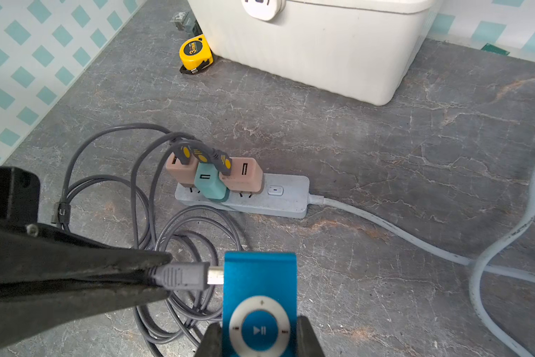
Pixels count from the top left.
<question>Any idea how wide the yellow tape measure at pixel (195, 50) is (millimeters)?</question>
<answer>52 mm.</answer>
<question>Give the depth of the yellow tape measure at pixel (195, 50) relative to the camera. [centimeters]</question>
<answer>41.1 cm.</answer>
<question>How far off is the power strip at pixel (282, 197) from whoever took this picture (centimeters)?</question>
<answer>28.0 cm.</answer>
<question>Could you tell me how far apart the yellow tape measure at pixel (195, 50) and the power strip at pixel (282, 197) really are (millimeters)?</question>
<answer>304 mm.</answer>
